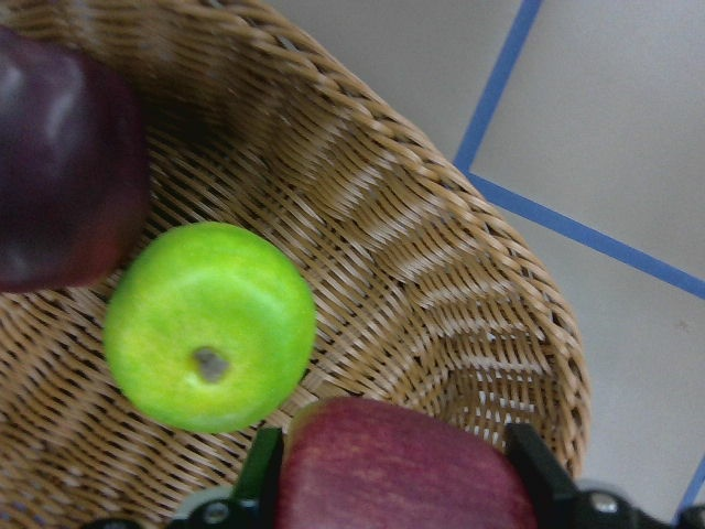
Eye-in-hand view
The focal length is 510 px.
[request] Are my finger tips less than 9 centimetres off from the apple at (209,333)? Return a boolean.
[reply] True
